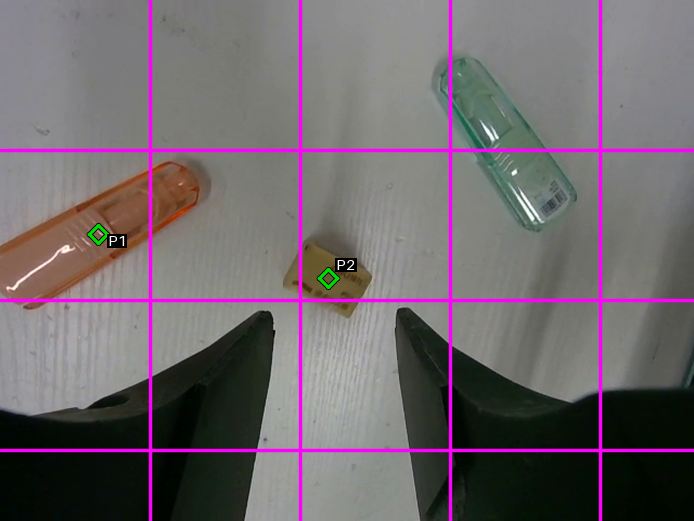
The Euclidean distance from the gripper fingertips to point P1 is 10 centimeters.
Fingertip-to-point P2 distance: 4 centimeters.
